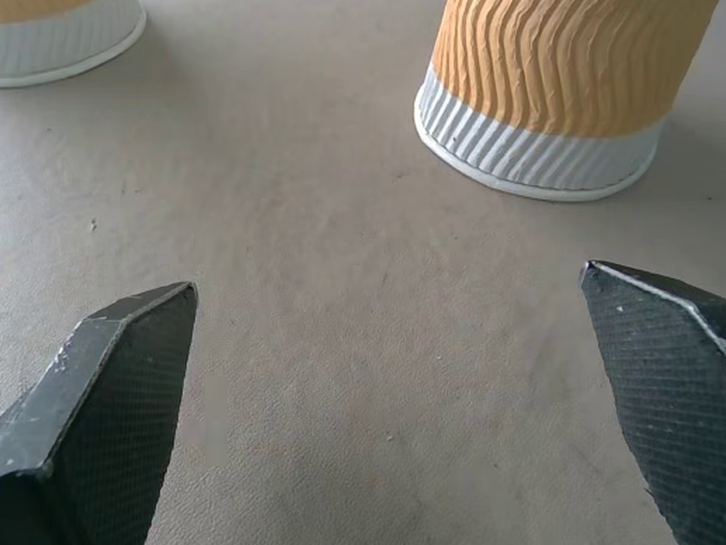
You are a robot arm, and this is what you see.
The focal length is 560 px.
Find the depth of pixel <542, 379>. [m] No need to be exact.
about 0.12m
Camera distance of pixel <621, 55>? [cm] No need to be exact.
about 13cm
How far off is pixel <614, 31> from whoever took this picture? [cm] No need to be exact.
about 13cm
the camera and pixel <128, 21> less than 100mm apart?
no
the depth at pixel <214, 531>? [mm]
about 95mm
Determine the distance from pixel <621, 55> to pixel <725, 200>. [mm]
about 52mm
